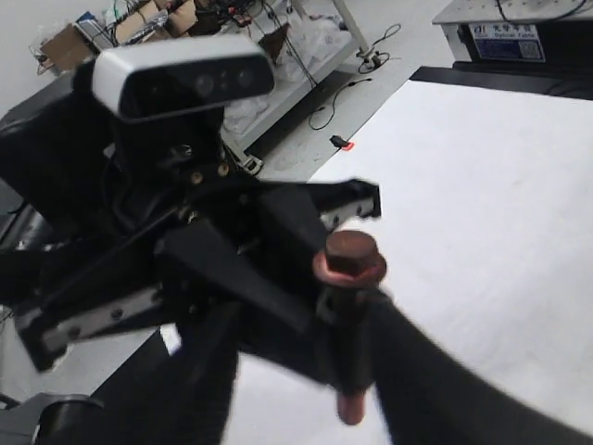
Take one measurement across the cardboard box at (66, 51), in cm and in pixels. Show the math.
True size ≈ 29.0 cm
Endpoints: (53, 62), (83, 38)
Size in pixels = √((83 - 53)² + (62 - 38)²) = 38 px
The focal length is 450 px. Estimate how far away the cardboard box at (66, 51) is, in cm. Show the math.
Distance = focal length · true size / size in pixels = 450 · 29.0 / 38 = 343.4 cm
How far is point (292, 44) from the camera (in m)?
2.958
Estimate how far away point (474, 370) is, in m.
0.401
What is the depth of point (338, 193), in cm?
17.0
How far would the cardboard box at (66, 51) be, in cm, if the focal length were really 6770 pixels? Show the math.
Distance = focal length · true size / size in pixels = 6770 · 29.0 / 38 = 5166.6 cm
